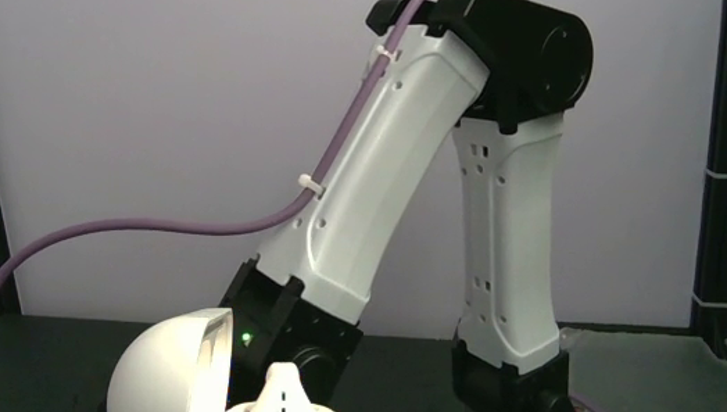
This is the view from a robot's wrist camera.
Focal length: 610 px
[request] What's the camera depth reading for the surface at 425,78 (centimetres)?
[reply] 35.6 cm.
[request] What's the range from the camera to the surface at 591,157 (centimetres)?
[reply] 78.5 cm.
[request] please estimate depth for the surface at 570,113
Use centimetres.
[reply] 77.1 cm.
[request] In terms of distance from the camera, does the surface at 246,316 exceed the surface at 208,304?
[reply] No.
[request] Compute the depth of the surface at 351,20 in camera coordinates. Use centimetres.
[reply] 76.0 cm.
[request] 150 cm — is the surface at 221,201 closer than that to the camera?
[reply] Yes.
